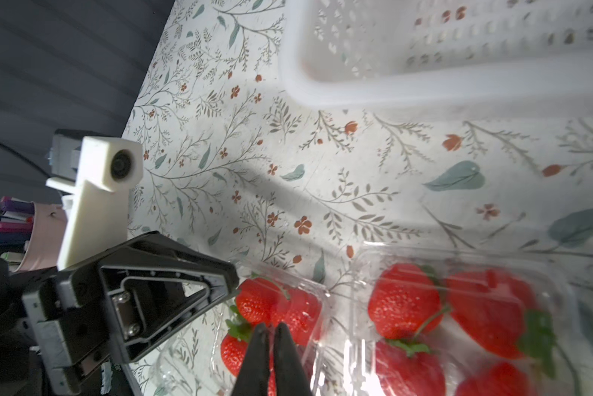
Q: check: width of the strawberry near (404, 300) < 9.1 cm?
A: yes
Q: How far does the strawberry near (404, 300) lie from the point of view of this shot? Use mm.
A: ~146 mm
